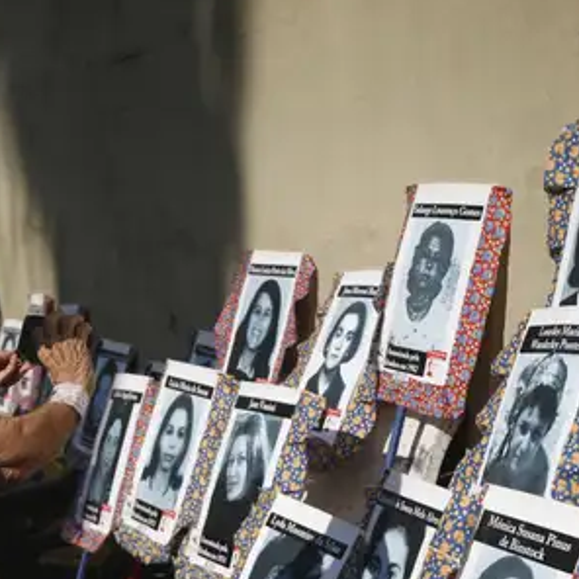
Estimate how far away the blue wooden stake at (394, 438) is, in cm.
315.0
